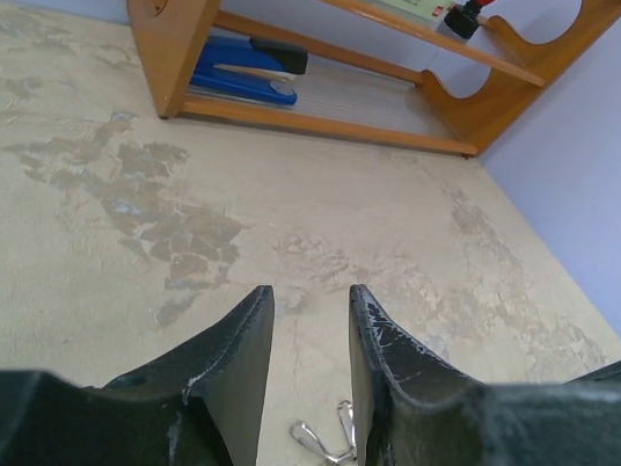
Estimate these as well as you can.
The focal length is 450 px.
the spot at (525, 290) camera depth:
0.545 m.
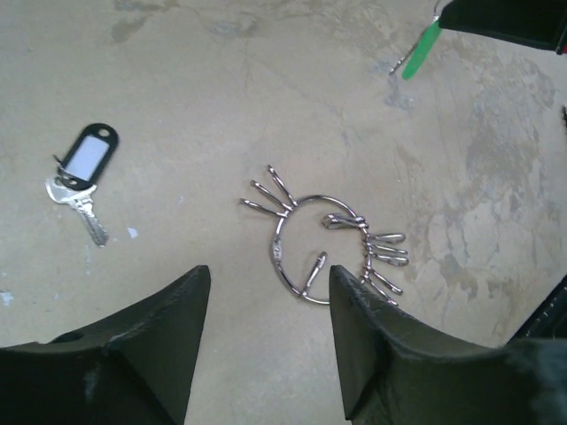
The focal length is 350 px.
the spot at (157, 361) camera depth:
0.085 m.
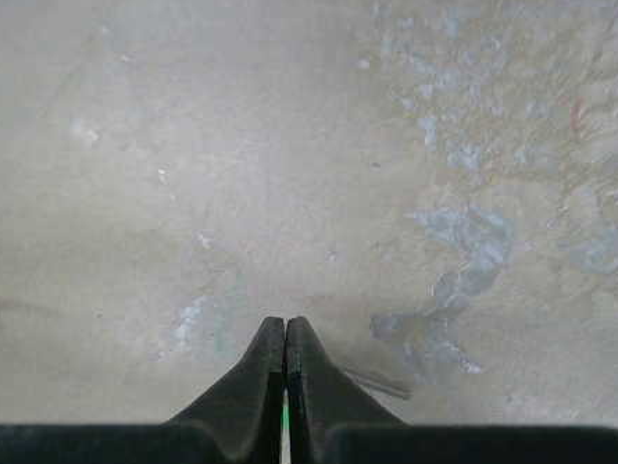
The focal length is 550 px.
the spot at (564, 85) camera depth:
0.162 m.
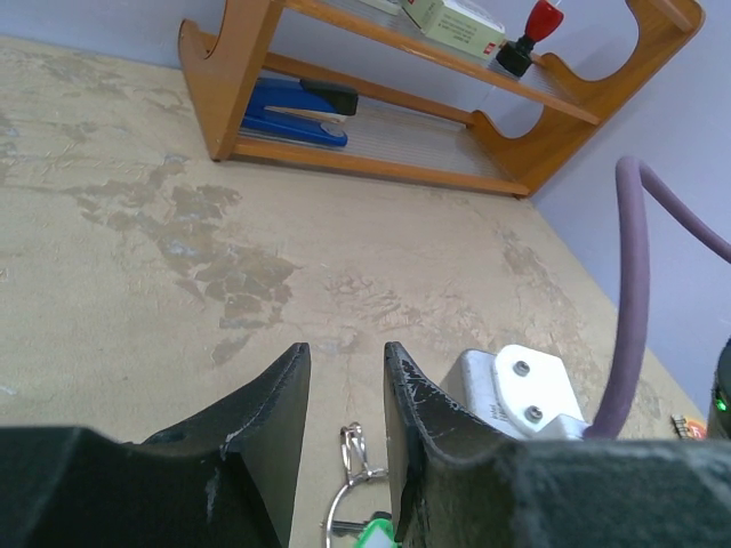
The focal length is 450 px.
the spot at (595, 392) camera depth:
0.486 m.
